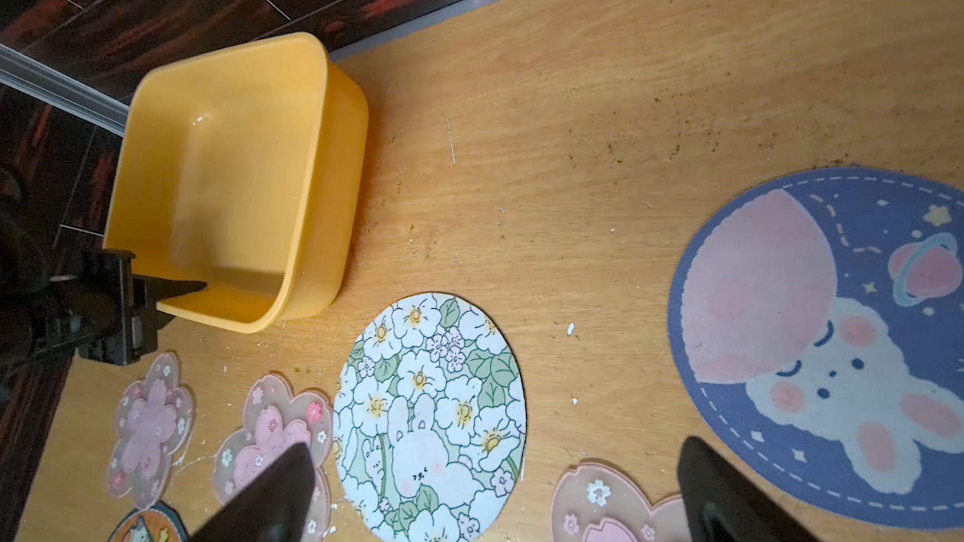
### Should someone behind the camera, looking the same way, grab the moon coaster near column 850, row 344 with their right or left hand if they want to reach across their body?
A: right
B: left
B: left

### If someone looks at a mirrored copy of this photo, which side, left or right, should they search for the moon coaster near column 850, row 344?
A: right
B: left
B: left

